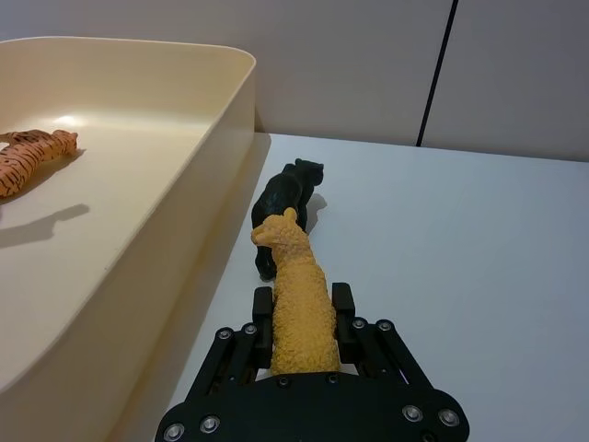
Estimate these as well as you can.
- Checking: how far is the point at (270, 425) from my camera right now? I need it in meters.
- 0.098 m.
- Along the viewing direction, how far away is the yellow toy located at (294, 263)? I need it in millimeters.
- 173 mm.
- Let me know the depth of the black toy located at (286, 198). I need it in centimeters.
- 22.2 cm.
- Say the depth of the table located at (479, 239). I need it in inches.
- 10.7 in.
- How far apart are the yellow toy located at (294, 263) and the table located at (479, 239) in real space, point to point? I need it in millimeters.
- 171 mm.
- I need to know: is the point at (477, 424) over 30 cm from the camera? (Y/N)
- N.
